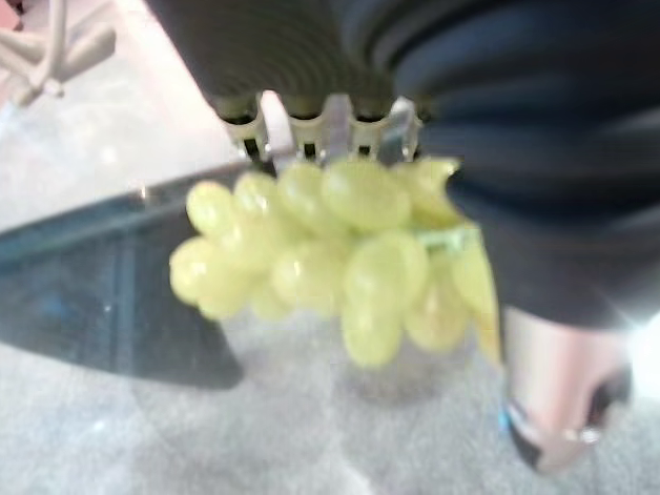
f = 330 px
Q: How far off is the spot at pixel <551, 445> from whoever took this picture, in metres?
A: 0.070
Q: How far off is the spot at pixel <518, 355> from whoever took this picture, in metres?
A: 0.097
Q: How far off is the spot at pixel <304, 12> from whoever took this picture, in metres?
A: 0.065
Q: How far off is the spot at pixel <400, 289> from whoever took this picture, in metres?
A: 0.112
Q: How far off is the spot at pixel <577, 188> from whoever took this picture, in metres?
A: 0.046
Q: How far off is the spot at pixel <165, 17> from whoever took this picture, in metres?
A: 0.066
